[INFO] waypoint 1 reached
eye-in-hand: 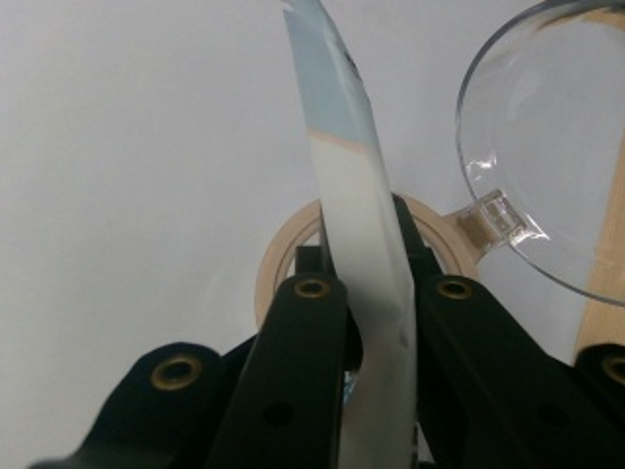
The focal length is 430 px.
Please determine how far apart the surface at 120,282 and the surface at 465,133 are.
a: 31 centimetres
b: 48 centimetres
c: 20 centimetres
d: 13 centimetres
c: 20 centimetres
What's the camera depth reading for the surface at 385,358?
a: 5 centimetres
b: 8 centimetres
b: 8 centimetres
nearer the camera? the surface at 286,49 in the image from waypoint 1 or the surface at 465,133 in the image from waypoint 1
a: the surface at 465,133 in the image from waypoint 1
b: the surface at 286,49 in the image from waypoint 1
a: the surface at 465,133 in the image from waypoint 1
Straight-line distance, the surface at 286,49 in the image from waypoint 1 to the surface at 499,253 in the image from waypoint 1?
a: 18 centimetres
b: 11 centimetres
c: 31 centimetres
a: 18 centimetres
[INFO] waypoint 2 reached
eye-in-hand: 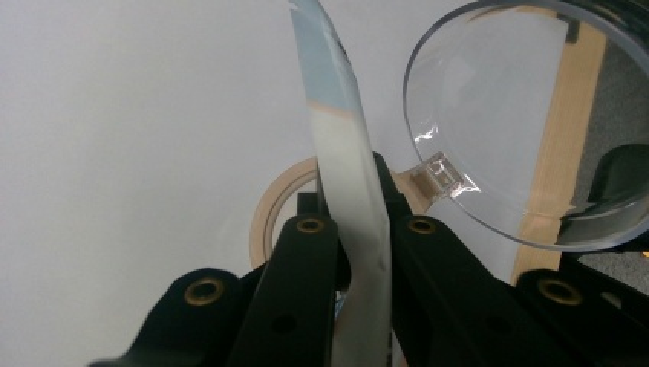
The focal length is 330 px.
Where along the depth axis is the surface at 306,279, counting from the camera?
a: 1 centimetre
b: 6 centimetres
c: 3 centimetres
b: 6 centimetres
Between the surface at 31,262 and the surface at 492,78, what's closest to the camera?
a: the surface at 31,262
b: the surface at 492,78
a: the surface at 31,262
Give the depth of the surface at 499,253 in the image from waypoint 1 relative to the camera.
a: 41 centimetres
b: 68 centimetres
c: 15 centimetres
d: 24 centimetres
d: 24 centimetres
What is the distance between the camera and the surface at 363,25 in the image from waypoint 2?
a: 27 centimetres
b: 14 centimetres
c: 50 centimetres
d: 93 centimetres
a: 27 centimetres
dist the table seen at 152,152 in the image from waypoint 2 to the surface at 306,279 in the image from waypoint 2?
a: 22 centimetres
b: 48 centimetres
a: 22 centimetres
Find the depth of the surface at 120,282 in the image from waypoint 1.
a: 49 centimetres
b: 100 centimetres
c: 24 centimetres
c: 24 centimetres
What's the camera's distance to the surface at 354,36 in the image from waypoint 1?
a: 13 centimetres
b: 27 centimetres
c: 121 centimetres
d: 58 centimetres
b: 27 centimetres
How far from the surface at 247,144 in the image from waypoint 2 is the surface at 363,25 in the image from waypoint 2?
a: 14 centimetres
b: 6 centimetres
a: 14 centimetres
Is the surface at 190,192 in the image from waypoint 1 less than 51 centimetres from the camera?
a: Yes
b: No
a: Yes
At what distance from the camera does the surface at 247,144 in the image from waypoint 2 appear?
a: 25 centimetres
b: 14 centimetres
a: 25 centimetres
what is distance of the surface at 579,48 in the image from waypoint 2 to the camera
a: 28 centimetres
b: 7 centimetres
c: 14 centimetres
a: 28 centimetres
